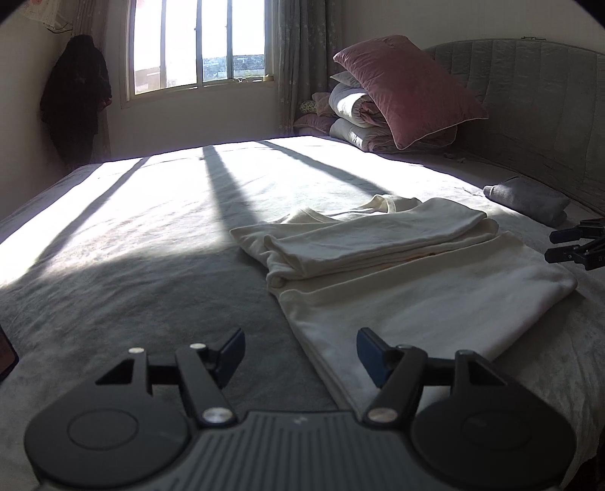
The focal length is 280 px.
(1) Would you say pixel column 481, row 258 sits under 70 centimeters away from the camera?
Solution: yes
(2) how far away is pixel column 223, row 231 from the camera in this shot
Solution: 38.5 centimeters
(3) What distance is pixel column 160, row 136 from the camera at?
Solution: 211.6 centimeters
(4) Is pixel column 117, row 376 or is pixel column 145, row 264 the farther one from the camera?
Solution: pixel column 145, row 264
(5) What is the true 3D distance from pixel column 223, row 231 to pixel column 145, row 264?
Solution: 12.1 centimeters
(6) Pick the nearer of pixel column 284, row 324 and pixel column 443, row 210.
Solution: pixel column 284, row 324
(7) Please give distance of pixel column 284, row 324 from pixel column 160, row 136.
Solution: 256.3 centimeters
